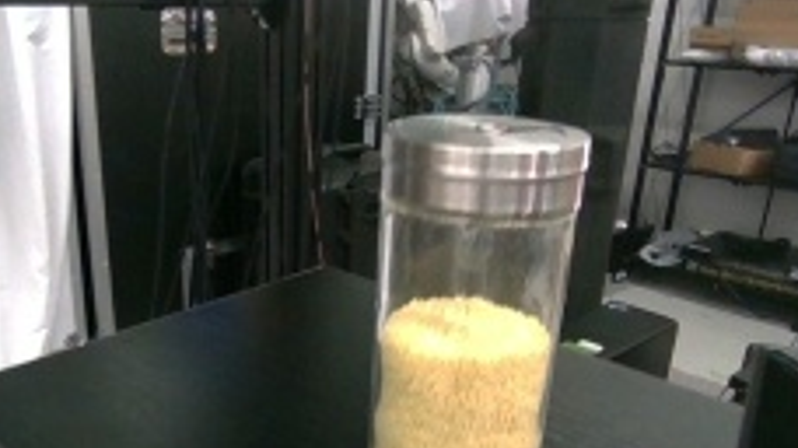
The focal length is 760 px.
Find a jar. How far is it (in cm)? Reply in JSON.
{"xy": [467, 362], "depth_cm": 18.1}
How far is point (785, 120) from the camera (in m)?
2.69
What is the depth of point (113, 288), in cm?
200.2
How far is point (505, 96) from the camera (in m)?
2.26
